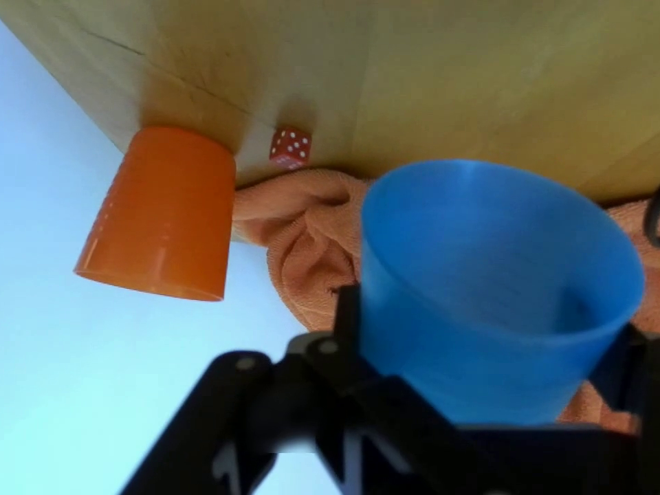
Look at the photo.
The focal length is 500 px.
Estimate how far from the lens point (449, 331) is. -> Approximately 4.4 in.
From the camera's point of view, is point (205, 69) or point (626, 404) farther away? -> Point (205, 69).
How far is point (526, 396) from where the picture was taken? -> Approximately 4.7 in.
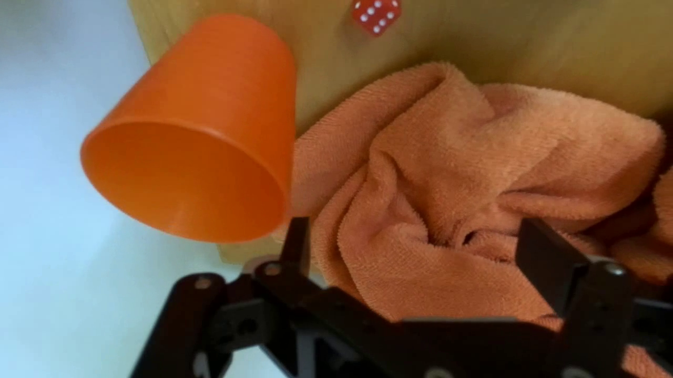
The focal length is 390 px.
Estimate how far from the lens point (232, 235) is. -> Approximately 7.0 in.
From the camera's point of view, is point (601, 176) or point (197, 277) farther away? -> Point (601, 176).
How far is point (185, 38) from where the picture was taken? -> Approximately 6.4 in.
